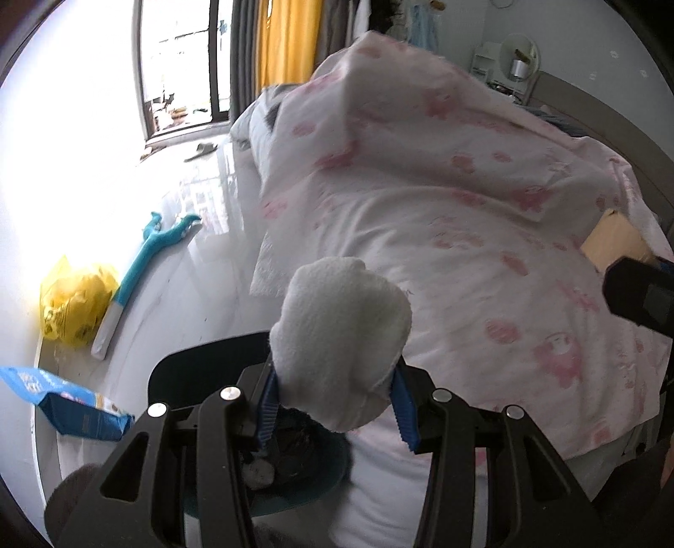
### Does the camera see the surface at (327, 160) from a shorter distance than the surface at (315, 372)? (Y/N)
N

### From where this photo was taken, how far away is the surface at (134, 358) in cm? Leave out the unit.
52

### what is distance of the surface at (139, 372) to the camera
In cm, please. Leave out the unit.
50

### Is the surface at (301, 63) nearer the camera than the surface at (536, 226) is? (Y/N)
N

### Give an estimate of the distance between the surface at (327, 160) and the surface at (315, 372). In cm, please. Leave out the unit.
28

### What distance separates the surface at (425, 365) from the camera in cm? Leave out the unit.
16

